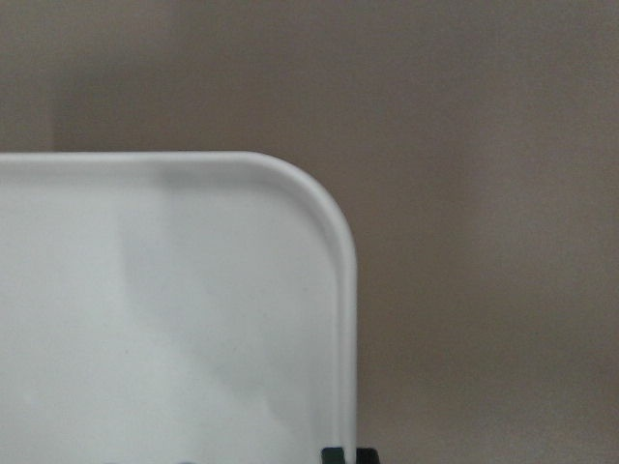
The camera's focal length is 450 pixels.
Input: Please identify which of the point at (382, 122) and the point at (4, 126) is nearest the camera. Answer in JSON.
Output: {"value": "point at (382, 122)"}
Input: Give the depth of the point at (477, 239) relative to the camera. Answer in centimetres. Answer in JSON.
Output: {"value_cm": 24.2}
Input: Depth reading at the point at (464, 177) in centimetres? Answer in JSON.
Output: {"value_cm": 23.8}
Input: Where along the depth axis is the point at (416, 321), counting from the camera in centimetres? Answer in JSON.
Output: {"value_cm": 25.8}
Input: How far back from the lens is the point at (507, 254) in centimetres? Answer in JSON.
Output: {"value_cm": 24.0}
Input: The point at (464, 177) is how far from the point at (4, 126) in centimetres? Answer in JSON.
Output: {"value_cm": 30.3}
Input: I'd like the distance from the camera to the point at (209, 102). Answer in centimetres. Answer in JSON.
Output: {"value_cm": 26.6}
